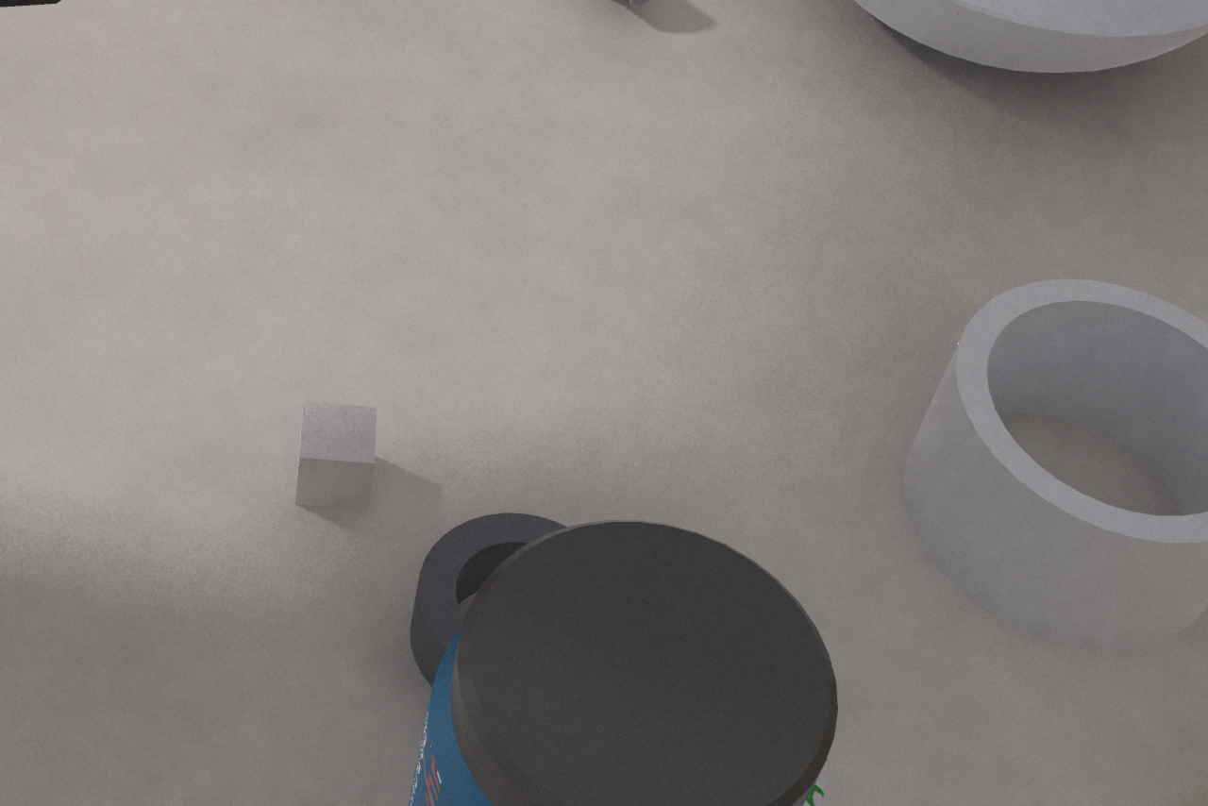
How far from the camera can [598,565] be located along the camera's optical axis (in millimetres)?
345

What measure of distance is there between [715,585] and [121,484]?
0.681 ft

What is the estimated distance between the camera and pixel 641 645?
0.335m

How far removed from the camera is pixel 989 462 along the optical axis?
493 mm

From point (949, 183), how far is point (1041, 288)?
0.108 m

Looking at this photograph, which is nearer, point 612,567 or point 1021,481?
point 612,567

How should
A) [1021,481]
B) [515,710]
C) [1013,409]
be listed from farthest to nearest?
[1013,409] → [1021,481] → [515,710]

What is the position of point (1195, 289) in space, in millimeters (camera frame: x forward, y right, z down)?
(623, 192, -37)

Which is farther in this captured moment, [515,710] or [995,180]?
[995,180]

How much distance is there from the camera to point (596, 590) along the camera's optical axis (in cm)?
34.1

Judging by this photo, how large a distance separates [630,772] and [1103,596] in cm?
22.0

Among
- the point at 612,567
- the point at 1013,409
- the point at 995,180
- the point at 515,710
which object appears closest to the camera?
the point at 515,710

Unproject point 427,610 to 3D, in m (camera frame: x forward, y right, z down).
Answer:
(0.463, -0.043, 0.050)

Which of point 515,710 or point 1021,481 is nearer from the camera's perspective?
point 515,710

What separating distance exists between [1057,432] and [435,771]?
0.289m

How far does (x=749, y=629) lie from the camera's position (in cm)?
34.2

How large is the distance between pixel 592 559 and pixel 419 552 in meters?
0.159

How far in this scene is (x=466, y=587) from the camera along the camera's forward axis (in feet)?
1.596

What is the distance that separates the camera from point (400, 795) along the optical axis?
17.73 inches

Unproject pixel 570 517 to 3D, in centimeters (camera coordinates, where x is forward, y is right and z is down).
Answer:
(51.4, -0.9, 3.1)

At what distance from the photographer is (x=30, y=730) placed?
1.458 feet

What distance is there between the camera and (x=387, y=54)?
2.066ft

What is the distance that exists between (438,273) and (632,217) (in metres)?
0.069
